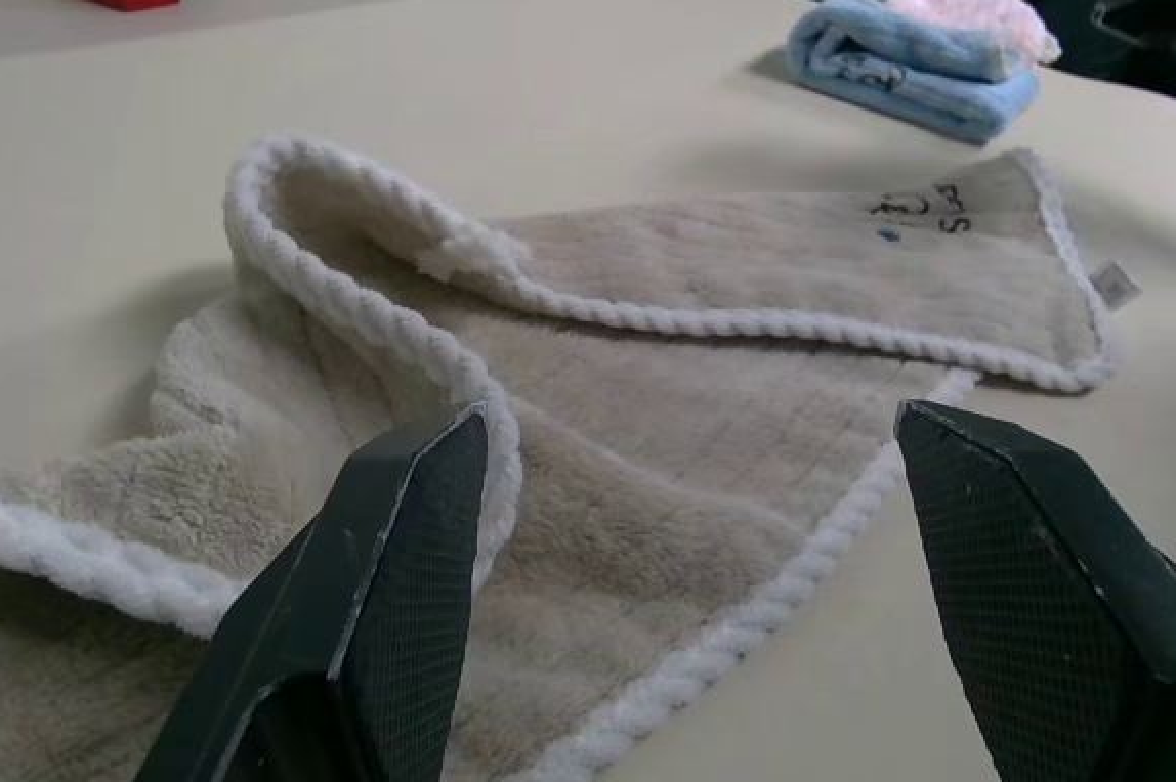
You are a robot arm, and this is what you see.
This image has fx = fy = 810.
Prompt: How much jaw opening does the towel at (953, 80) require? A rough figure will do.
Response: approx. 6 centimeters

